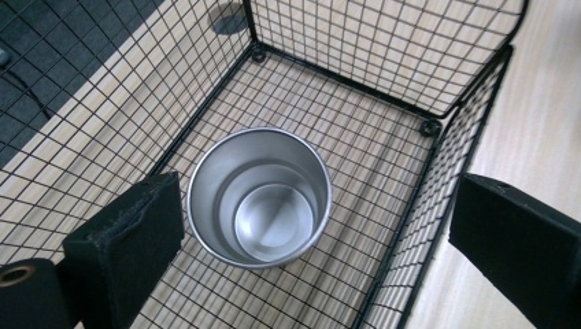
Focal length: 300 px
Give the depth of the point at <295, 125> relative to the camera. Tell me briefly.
Close to 27.9 centimeters.
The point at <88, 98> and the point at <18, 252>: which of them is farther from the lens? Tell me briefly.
The point at <88, 98> is further.
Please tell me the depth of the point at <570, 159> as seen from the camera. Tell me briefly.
25.5 centimeters from the camera.
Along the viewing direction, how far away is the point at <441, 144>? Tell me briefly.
I'd estimate 25.1 centimeters.
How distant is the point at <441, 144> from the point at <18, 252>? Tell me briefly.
approx 36.9 centimeters
